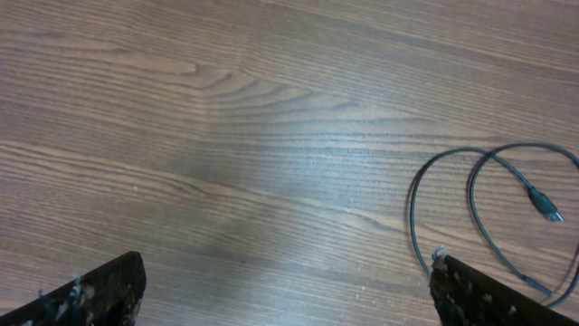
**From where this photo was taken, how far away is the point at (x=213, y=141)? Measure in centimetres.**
32.1 centimetres.

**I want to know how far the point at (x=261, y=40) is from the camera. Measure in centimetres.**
33.1 centimetres.

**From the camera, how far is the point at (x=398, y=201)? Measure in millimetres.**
335 millimetres.

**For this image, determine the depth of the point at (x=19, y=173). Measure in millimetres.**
305 millimetres.

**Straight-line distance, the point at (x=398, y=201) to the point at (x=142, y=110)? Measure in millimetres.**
301 millimetres.

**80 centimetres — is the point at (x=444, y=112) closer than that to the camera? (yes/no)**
Yes.

